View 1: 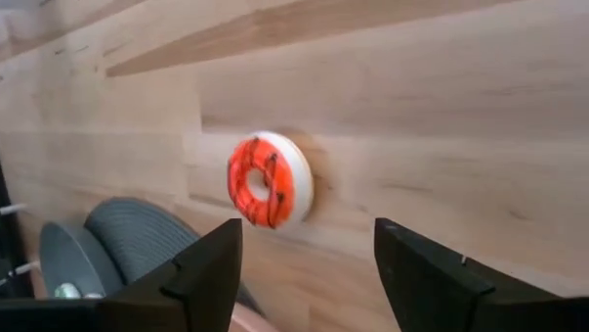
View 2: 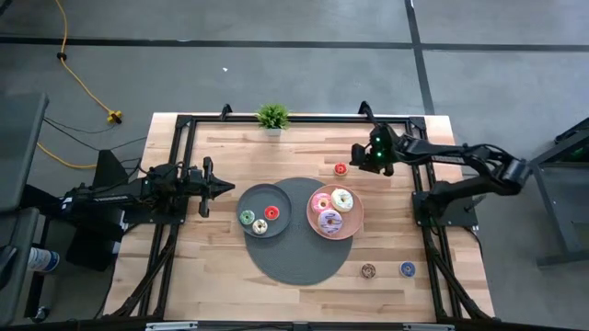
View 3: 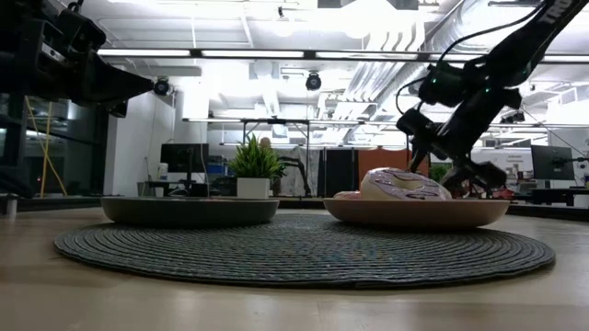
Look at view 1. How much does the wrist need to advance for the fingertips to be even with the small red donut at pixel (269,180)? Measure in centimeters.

5.5

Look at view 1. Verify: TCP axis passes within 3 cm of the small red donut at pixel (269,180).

Yes

